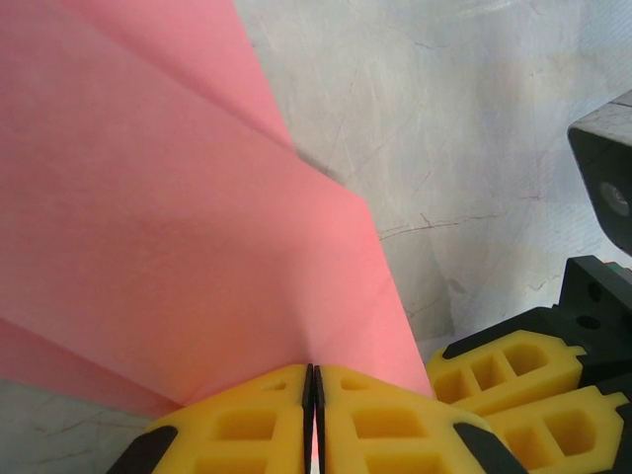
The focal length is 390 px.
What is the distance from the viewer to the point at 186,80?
6.5 centimetres

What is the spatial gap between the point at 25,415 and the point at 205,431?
0.088 feet

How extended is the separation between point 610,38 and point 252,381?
0.933 ft

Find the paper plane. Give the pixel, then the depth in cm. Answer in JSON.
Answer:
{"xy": [177, 197], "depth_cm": 6.5}

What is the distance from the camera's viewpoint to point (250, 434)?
0.07 m

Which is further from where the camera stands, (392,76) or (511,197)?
(511,197)

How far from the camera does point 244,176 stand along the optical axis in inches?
2.89

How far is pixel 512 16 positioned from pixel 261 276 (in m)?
0.14

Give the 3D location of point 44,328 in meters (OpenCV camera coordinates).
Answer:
(-0.039, 0.013, 0.056)

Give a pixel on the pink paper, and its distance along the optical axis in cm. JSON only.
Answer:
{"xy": [168, 227], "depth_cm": 6.5}

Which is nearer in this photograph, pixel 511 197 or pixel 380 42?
pixel 380 42

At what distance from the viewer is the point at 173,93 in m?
0.06

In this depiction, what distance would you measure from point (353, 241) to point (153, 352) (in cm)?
5.2

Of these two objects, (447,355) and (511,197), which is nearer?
(447,355)

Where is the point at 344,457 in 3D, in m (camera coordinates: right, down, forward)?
(0.005, 0.031, 0.055)

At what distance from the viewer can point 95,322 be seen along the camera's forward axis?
6.0 cm

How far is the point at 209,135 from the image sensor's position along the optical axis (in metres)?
0.07

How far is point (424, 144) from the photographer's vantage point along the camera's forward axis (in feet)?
0.38

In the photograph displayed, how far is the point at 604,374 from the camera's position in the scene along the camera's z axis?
10.6 centimetres
